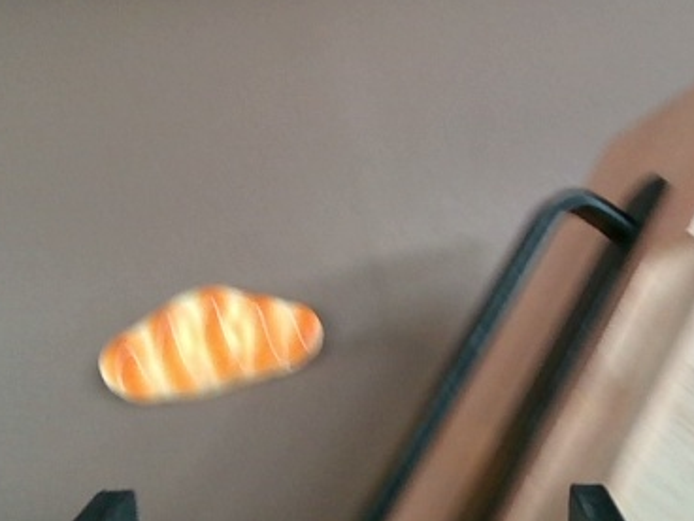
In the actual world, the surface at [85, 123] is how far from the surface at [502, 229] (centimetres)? 29.5 centimeters
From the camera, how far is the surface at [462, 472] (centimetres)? 24.3 centimeters
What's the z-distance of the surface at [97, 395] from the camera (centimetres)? 47.2 centimeters
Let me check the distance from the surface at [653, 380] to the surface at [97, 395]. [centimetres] 36.4 centimeters
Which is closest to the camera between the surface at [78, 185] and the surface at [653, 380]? the surface at [653, 380]
